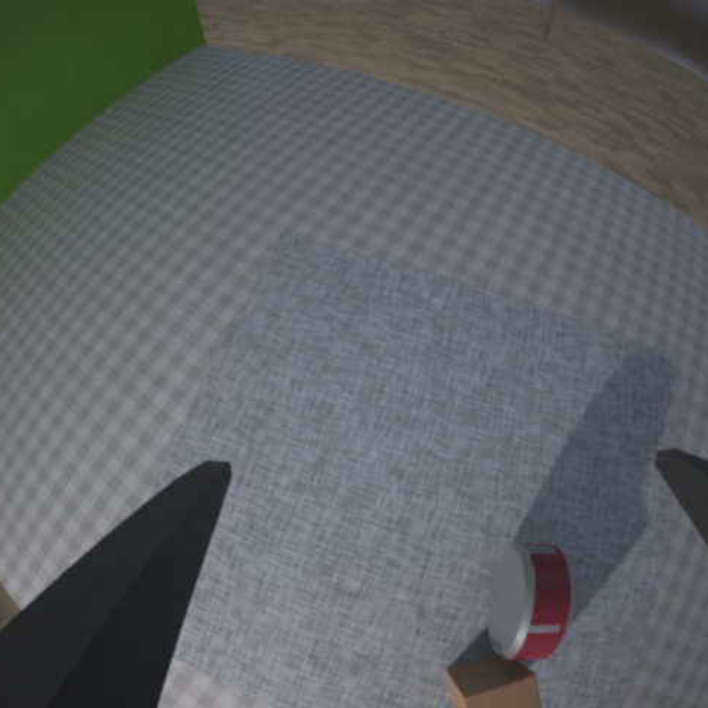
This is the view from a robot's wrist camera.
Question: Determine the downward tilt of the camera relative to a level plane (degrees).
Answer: 65

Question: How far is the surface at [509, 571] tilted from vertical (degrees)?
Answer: 0

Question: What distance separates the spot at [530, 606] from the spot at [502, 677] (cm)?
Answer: 6.3

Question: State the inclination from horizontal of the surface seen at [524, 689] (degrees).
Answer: 0

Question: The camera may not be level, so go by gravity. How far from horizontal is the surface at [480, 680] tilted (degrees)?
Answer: 90

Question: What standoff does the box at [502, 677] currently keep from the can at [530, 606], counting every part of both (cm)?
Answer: 0.5

